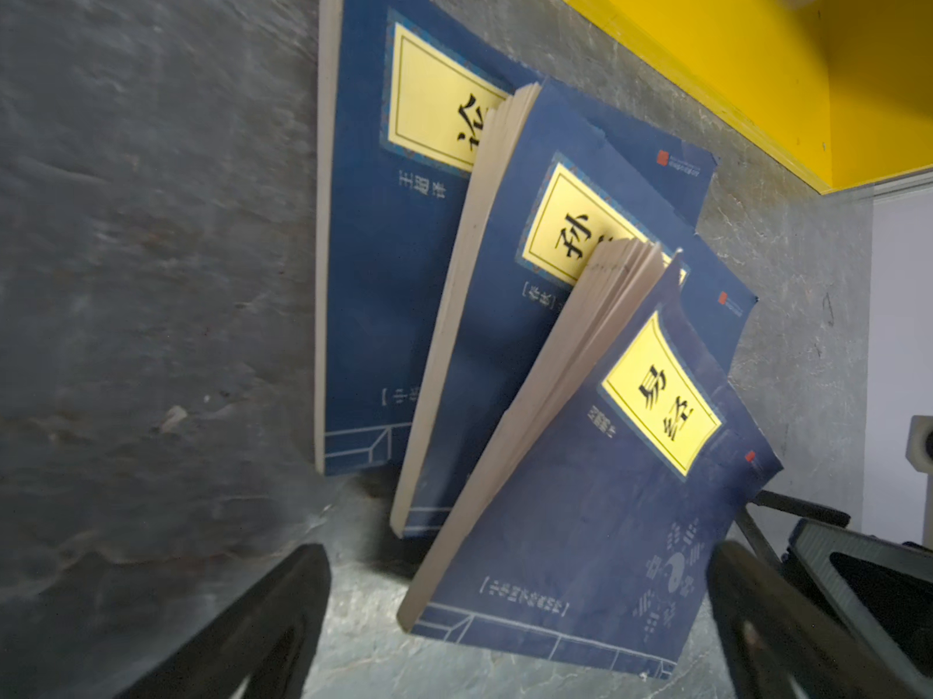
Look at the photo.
Laterally, the book at x=625, y=459 lies away from the gripper tips by 1.9 in to the right.
